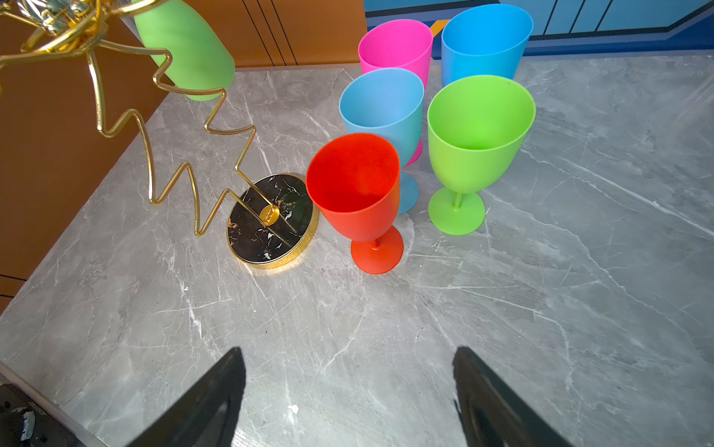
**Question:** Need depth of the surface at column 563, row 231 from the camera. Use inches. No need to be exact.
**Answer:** 12

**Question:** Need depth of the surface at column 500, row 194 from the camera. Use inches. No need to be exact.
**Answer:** 14

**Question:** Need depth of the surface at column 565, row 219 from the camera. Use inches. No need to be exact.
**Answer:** 12

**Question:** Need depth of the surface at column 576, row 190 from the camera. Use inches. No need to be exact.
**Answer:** 13

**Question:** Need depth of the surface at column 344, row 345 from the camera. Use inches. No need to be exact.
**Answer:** 12

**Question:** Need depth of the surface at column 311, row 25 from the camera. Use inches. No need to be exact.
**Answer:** 22

